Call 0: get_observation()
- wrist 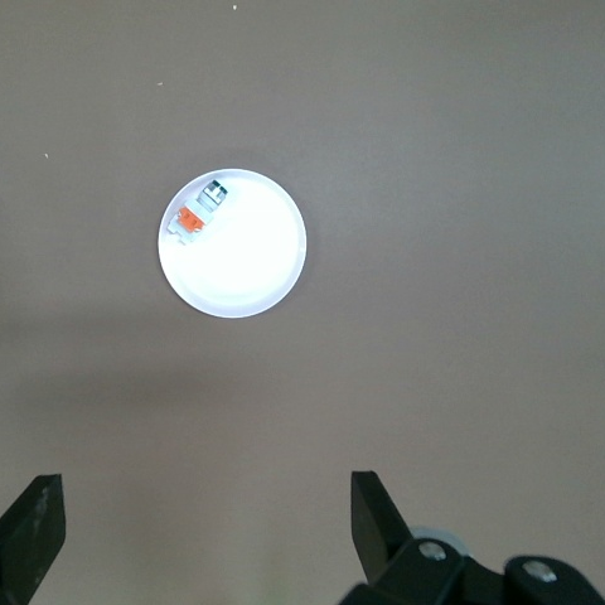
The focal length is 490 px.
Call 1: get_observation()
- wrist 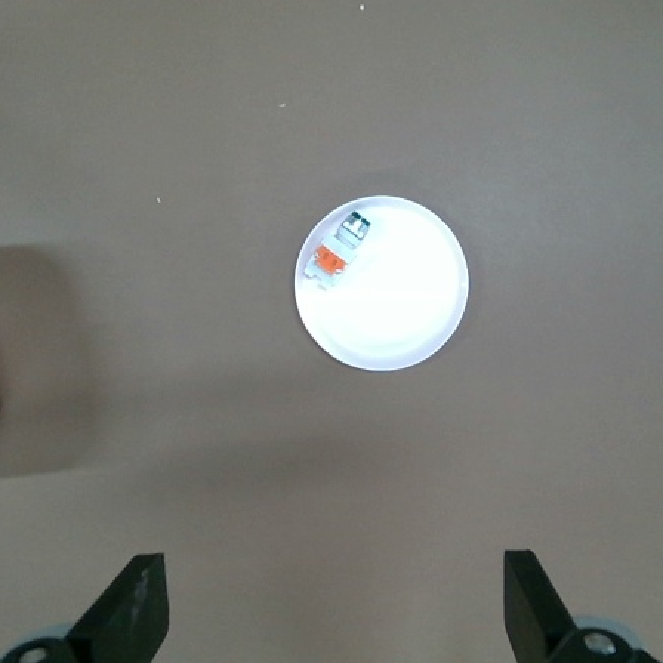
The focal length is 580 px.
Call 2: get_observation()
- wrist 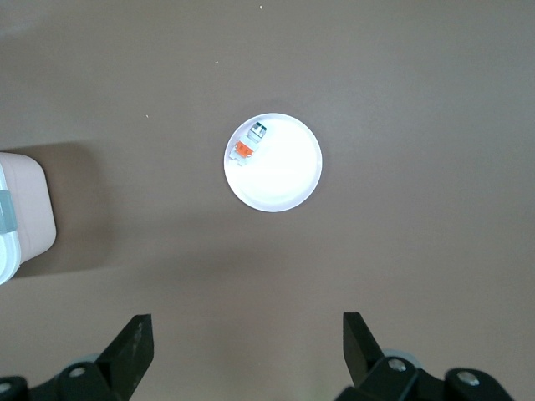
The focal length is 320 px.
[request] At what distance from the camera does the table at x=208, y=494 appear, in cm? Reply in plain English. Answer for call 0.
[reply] By my estimate, the table at x=208, y=494 is 66.8 centimeters from the camera.
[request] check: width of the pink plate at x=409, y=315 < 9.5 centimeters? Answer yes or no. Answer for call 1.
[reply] no
